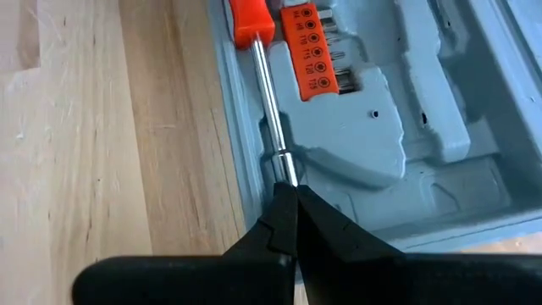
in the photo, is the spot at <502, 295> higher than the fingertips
No.
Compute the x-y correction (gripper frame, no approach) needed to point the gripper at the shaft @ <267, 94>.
Left 0.5 inches, then up 1.5 inches.
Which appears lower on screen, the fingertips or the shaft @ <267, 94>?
The fingertips.
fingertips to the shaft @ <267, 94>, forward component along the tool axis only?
Approximately 0.5 inches.
